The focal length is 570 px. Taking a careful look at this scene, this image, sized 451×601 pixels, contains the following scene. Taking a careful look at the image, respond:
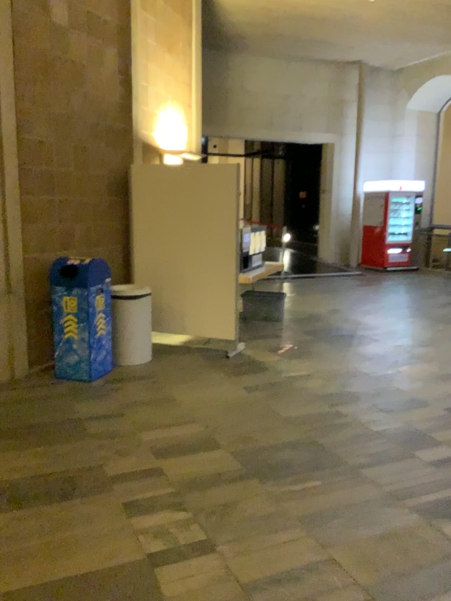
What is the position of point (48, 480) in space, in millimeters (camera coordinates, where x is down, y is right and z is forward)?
(993, -977, 3158)

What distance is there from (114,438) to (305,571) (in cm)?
173

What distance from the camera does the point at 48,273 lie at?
16.5 ft

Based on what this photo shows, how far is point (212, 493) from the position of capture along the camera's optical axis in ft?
9.97

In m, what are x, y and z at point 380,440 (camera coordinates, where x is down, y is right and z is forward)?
(0.93, 1.02, 3.74)

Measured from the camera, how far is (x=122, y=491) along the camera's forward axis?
10.0 ft

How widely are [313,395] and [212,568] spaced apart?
2281 mm

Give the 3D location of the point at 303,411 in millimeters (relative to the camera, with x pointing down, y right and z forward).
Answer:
(829, 579, 4236)

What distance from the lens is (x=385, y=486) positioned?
3.14m

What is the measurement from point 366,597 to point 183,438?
5.73 ft

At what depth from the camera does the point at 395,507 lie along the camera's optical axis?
9.58 ft

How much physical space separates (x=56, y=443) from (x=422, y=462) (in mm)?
2286

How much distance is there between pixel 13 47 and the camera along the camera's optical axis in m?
4.57

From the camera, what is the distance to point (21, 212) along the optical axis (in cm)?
485

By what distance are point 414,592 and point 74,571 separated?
140 cm

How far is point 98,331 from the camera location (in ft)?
16.1

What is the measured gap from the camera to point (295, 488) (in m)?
3.11
